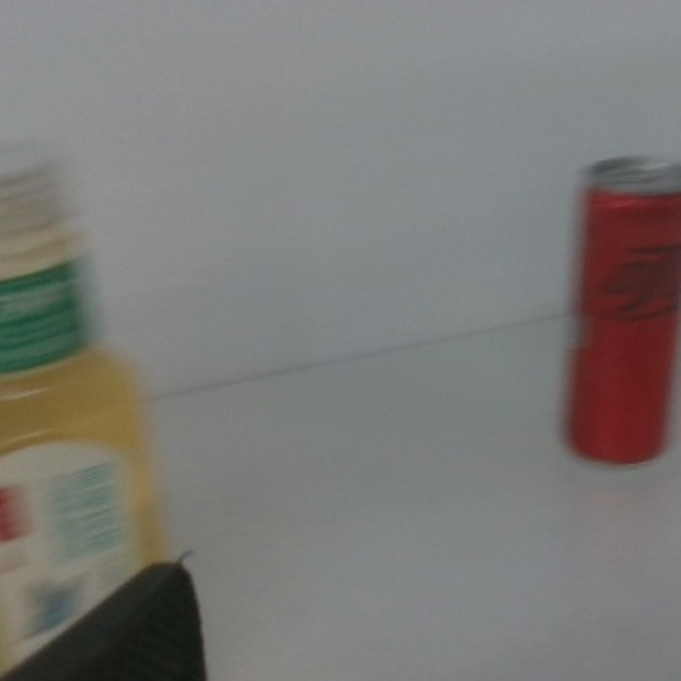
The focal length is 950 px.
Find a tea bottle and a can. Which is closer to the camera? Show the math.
Tea bottle: pixel (26, 412), depth ≈ 27.3 cm
Can: pixel (631, 310), depth ≈ 43.9 cm
Compare the depths: 27.3 < 43.9
Closer to the camera: tea bottle
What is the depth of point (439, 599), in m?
0.400
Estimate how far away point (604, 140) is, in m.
0.626
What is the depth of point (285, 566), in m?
0.425
